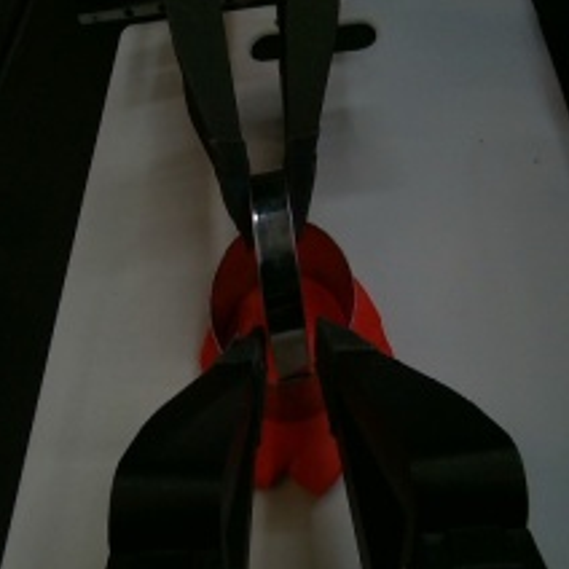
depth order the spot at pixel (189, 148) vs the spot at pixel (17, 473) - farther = The spot at pixel (189, 148).
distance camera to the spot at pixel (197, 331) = 20.8 cm.
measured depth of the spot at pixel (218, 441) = 7.9 cm.
